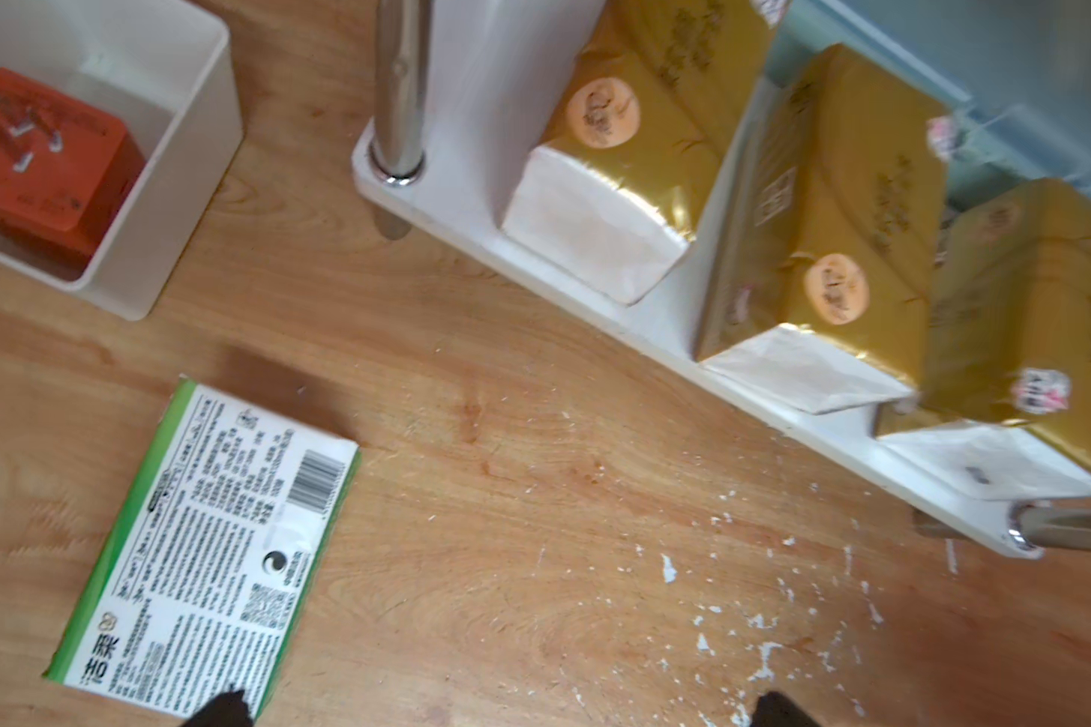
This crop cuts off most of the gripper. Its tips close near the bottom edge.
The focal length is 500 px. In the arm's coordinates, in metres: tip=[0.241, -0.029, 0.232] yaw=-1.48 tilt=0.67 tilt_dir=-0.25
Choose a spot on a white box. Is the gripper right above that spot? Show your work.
White box: pixel (132, 52)
Spot straight below the gripper: (403, 577)
Offset right in the image ≈ -0.159 m
Offset up in the image ≈ 0.276 m
Image right, in the arm's axes = (cos(yaw), sin(yaw)) = (cos(-1.48), sin(-1.48)) = (0.091, -0.996)
Image up, in the arm's axes = (-sin(yaw), cos(yaw)) = (0.996, 0.091)
Move = offset right × image right + offset up × image up = -0.159 × (0.091, -0.996) + 0.276 × (0.996, 0.091) = (0.260, 0.183) m
Goal = tip + move = (0.241, -0.029) + (0.260, 0.183) = (0.501, 0.154) m
Length of the move = √(0.260² + 0.183²) = 0.318 m
Lined up (within 0.02 m)? 0.318 ≥ 0.02, so no
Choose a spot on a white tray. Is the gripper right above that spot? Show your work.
White tray: pixel (508, 43)
Spot straight below the gripper: (403, 577)
Offset right in the image ≈ 0.048 m
Offset up in the image ≈ 0.285 m
Image right, in the arm's axes = (cos(yaw), sin(yaw)) = (cos(-1.48), sin(-1.48)) = (0.091, -0.996)
Image up, in the arm's axes = (-sin(yaw), cos(yaw)) = (0.996, 0.091)
Move = offset right × image right + offset up × image up = 0.048 × (0.091, -0.996) + 0.285 × (0.996, 0.091) = (0.288, -0.022) m
Goal = tip + move = (0.241, -0.029) + (0.288, -0.022) = (0.529, -0.051) m
Length of the move = √(0.288² + (-0.022)²) = 0.289 m
Lined up (within 0.02 m)? 0.289 ≥ 0.02, so no
